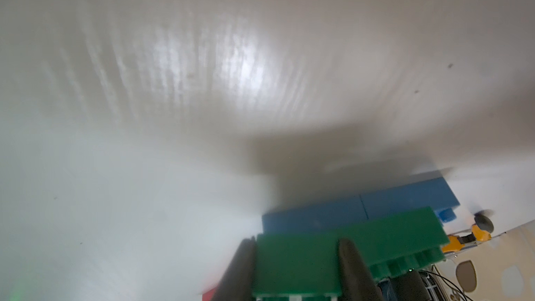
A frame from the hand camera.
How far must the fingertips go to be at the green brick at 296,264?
1.5 cm
